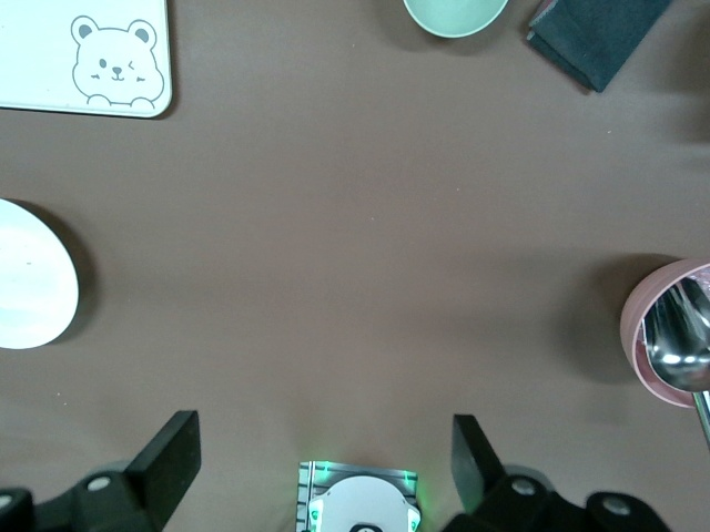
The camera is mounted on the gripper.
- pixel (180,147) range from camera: 556 mm
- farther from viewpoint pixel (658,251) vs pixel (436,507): pixel (436,507)
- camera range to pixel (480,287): 593 mm
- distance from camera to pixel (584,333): 606 mm
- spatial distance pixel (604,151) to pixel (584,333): 250 mm
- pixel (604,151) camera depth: 533 mm
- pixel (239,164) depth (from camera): 559 mm
